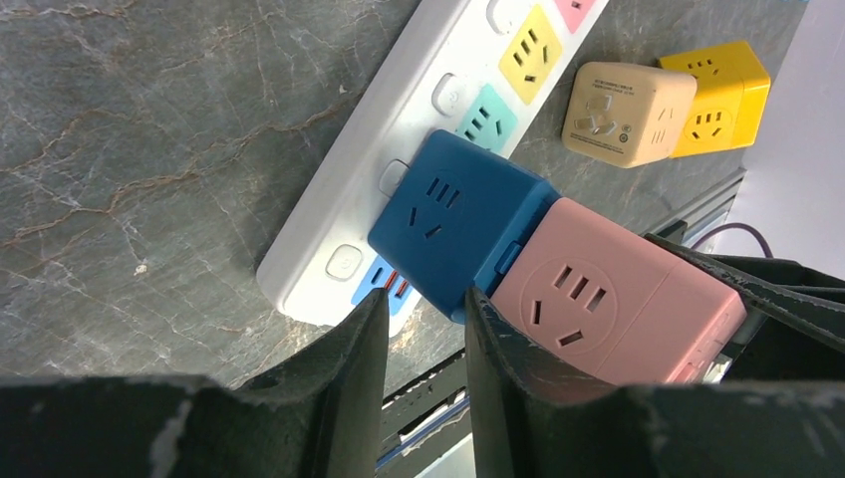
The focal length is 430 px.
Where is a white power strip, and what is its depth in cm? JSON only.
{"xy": [399, 129], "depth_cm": 17.4}
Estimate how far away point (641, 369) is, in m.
0.118
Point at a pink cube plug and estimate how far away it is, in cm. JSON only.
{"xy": [598, 299], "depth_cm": 13.0}
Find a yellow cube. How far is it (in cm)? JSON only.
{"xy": [717, 100], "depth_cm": 29.9}
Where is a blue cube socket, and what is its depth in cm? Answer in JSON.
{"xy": [453, 214], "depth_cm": 16.0}
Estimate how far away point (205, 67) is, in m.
0.147
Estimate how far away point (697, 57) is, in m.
0.321
